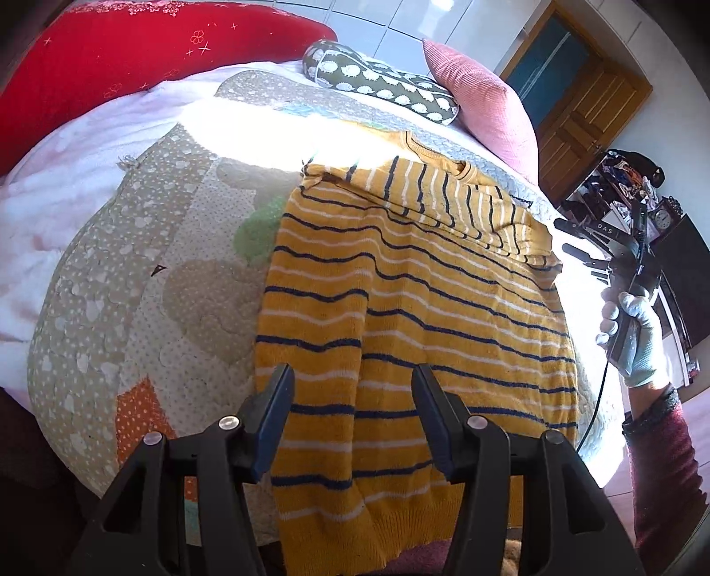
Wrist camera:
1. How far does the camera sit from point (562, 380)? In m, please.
0.234 meters.
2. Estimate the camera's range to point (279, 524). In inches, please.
4.0 inches.
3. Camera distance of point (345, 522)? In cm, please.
10.8 centimeters.
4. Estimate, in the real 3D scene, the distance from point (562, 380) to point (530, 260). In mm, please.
188 millimeters.
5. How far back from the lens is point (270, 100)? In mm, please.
354 millimeters.
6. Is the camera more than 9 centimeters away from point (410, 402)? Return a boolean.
True
